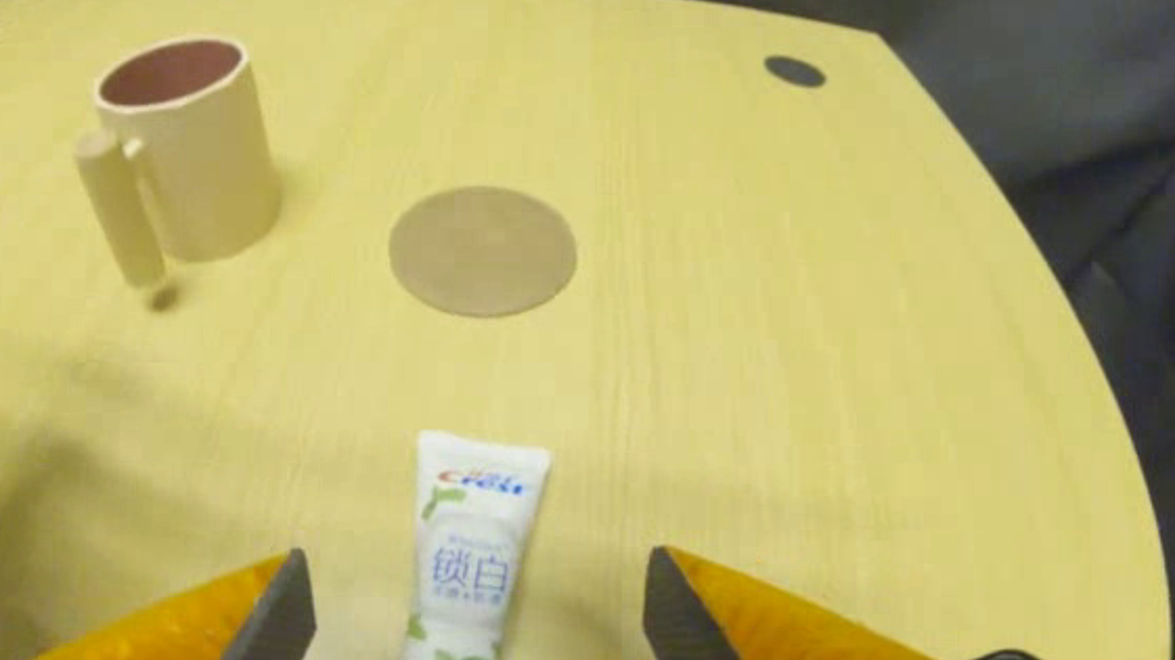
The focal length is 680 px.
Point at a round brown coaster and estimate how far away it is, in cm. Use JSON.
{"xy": [484, 252], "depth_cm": 31.2}
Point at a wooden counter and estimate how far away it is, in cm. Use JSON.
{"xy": [826, 371], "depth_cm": 26.9}
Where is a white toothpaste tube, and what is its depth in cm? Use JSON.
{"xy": [453, 623], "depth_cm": 16.9}
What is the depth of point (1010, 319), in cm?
29.6
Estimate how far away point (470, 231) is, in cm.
32.2
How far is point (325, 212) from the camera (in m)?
0.328
